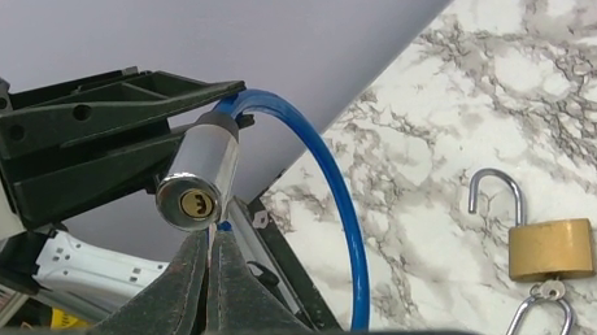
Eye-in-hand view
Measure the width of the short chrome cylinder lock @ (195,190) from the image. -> Approximately 2.2 cm
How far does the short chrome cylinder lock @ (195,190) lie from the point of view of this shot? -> Approximately 17.0 cm
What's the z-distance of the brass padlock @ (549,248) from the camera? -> Approximately 44.0 cm
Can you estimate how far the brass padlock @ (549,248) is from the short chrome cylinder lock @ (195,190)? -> Approximately 39.8 cm
